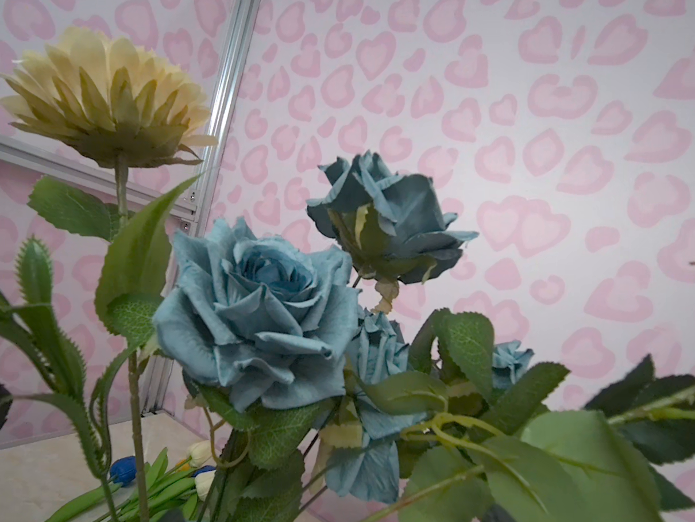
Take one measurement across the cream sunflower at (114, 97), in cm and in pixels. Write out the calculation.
Actual size ≈ 6.0 cm
Edge pixels: (87, 157), (137, 48)
Size in pixels = √((137 - 87)² + (157 - 48)²) = 120 px
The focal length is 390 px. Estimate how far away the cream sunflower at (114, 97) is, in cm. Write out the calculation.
Distance = focal length · actual size / size in pixels = 390 · 6.0 / 120 = 19.5 cm
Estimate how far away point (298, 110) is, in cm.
72.6
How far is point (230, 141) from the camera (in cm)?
79.4
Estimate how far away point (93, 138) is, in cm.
20.3
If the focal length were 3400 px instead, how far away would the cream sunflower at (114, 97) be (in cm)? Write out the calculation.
Distance = focal length · actual size / size in pixels = 3400 · 6.0 / 120 = 170.0 cm
